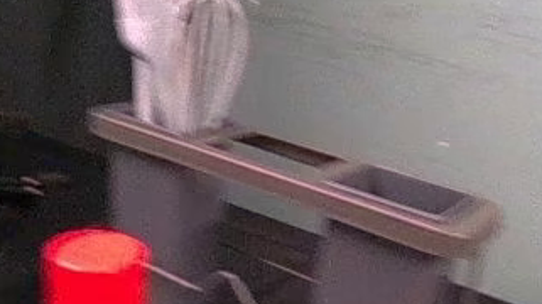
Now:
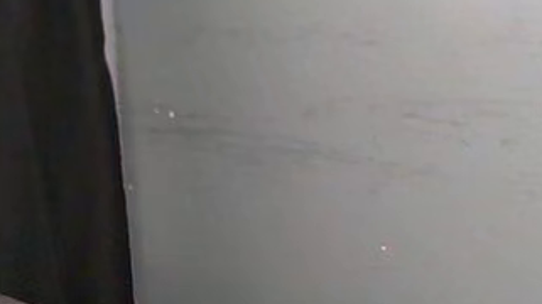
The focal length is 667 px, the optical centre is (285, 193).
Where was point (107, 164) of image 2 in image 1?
hidden
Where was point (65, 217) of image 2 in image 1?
hidden
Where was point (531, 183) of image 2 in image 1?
out of view
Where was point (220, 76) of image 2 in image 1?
out of view
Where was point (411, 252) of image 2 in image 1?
[466, 149]
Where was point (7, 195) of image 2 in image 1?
[93, 60]
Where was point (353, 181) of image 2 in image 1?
[423, 81]
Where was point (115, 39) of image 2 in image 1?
out of view
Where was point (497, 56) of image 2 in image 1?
out of view
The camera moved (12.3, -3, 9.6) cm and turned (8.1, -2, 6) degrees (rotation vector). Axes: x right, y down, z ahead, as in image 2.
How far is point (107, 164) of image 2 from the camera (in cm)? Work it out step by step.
In image 1: hidden, so can't triangulate
Depth ≈ 93.2 cm
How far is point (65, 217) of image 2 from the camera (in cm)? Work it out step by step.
In image 1: hidden, so can't triangulate
Depth ≈ 95.1 cm
